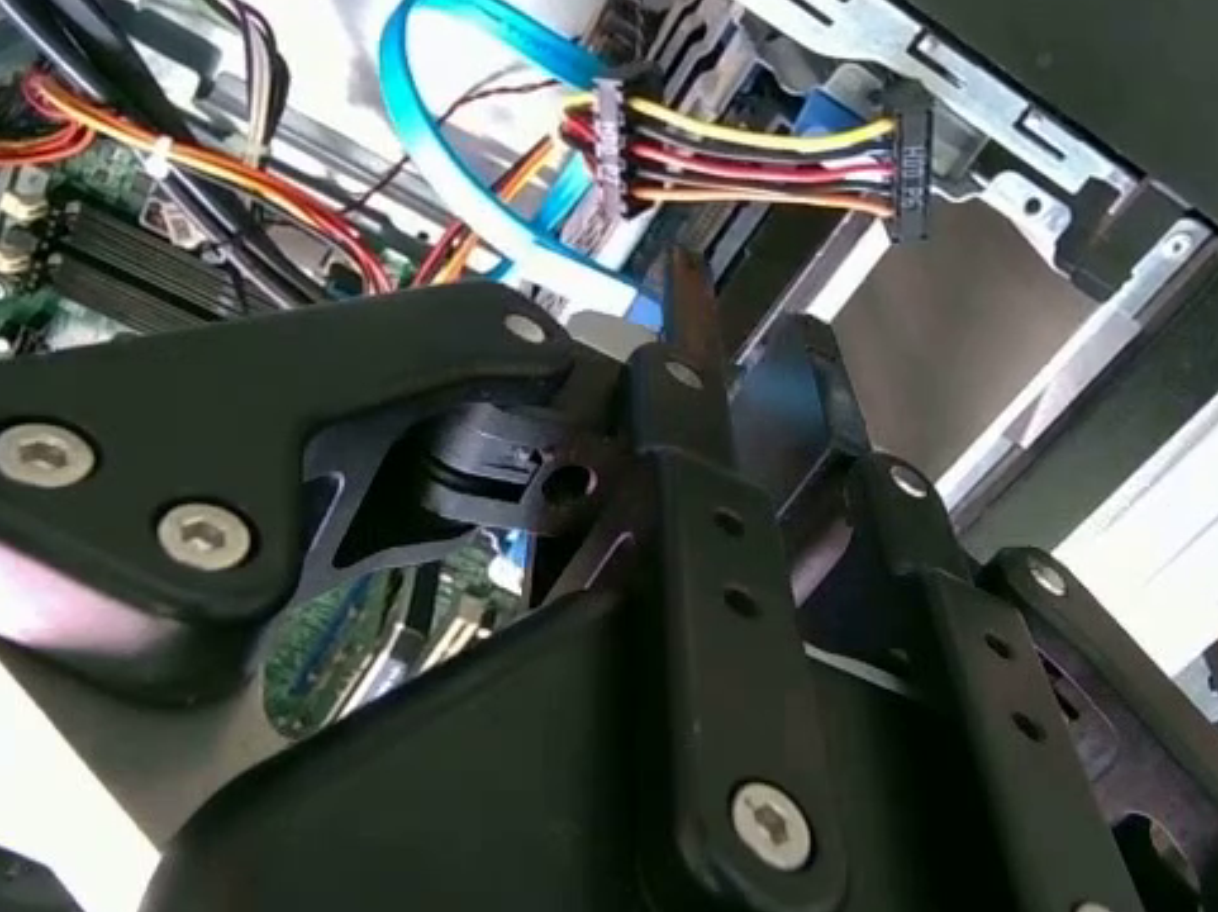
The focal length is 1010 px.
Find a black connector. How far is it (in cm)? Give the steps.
Pixel: (907, 102)
Endpoints: (909, 82), (909, 239)
Size in the image = 239 - 82 = 157 px
True size ≈ 2.4 cm
Depth = focal length · true size / size in the image = 1010 · 2.4 / 157 = 15.4 cm
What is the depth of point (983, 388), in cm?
21.0
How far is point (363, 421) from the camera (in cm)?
8.9
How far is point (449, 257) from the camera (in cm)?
27.4
